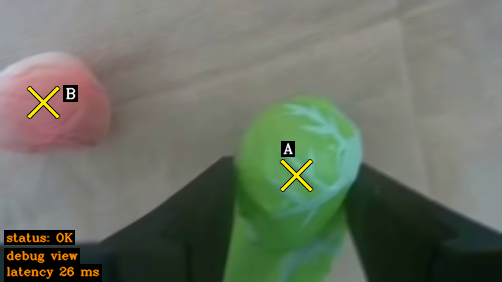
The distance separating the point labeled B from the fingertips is 0.075 metres.
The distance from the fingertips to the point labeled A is 0.019 metres.
